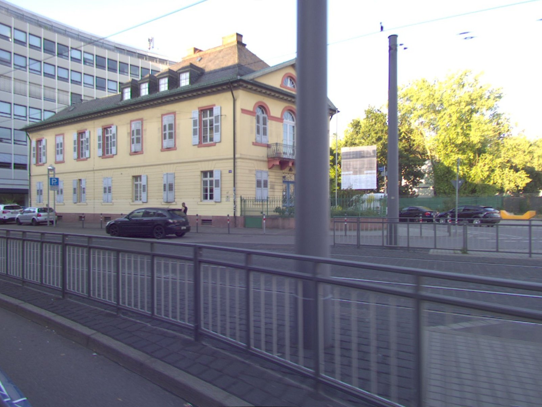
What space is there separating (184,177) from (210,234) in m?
7.21

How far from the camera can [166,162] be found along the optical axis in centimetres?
2405

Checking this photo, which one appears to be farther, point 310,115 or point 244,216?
point 244,216

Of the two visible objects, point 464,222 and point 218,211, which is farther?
point 218,211

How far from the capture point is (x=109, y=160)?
27271mm

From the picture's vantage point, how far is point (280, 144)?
23.6 m

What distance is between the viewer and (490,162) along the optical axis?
50002 mm

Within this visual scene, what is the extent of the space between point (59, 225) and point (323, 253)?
82.3 feet

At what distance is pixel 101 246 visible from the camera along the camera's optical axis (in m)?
11.8

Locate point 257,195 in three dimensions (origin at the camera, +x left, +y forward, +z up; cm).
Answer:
(92, 2209, 53)

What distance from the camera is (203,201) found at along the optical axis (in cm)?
2271

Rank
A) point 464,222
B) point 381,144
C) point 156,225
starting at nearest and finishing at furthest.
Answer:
point 464,222 < point 156,225 < point 381,144

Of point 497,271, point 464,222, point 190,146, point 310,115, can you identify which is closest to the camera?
point 310,115

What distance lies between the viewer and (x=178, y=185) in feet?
77.2

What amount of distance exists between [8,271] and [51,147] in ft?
97.0

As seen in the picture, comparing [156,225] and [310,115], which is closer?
[310,115]

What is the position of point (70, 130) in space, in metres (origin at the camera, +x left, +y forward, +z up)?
(18.08, 29.91, 6.44)

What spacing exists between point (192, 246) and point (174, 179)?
13158 mm

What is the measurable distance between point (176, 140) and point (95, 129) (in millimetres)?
9569

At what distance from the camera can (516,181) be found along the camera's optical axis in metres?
50.3

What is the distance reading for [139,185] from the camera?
25.9m

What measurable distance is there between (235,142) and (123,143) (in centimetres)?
1089

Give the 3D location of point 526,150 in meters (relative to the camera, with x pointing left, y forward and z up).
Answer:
(-35.41, 48.14, 7.15)
